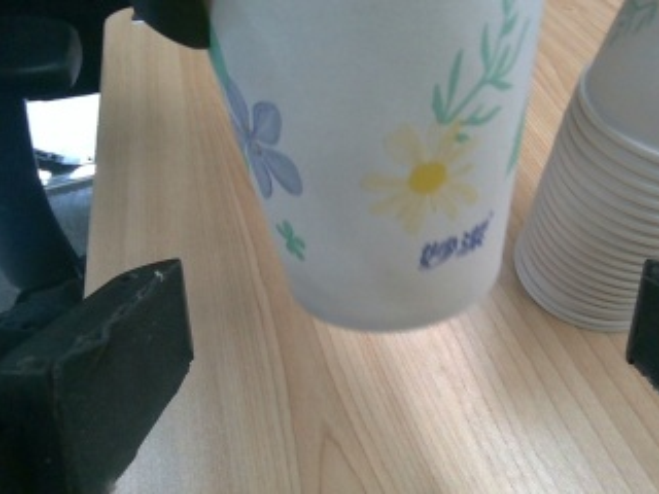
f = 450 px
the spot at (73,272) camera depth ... 18.2 in
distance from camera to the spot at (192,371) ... 8.1 in
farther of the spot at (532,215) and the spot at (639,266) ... the spot at (532,215)
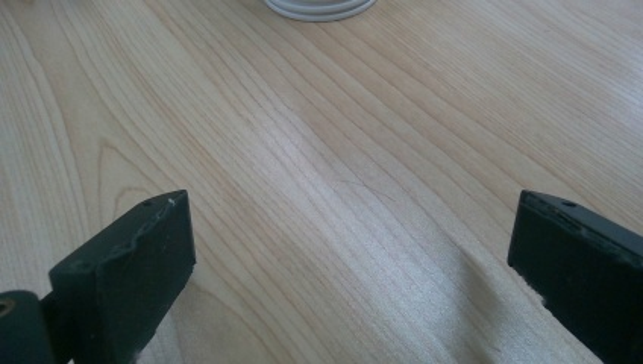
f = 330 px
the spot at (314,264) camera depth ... 4.5 in
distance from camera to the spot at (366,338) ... 4.0 in
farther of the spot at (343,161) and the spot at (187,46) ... the spot at (187,46)
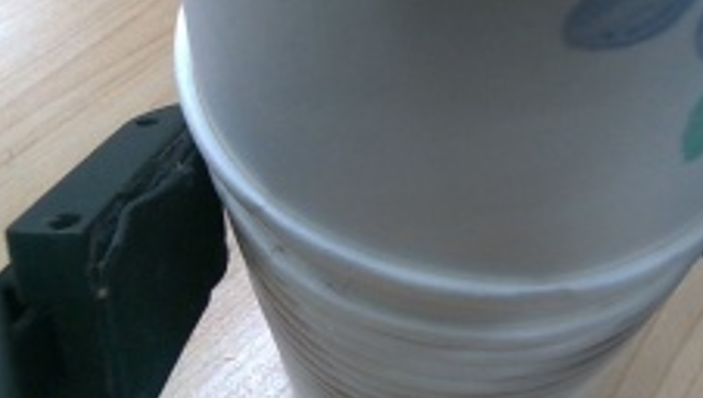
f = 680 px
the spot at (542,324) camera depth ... 2.6 in
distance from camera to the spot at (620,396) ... 6.4 in
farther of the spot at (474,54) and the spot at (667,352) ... the spot at (667,352)
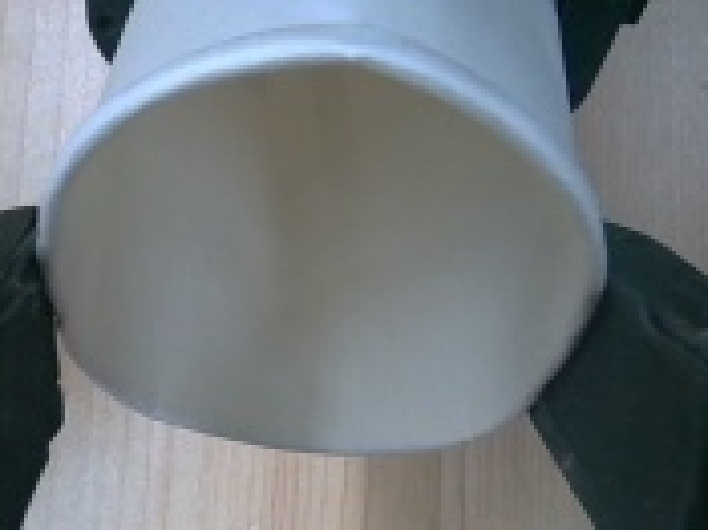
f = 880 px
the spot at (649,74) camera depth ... 9.1 in
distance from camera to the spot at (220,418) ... 3.9 in
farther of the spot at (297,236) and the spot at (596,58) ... the spot at (596,58)
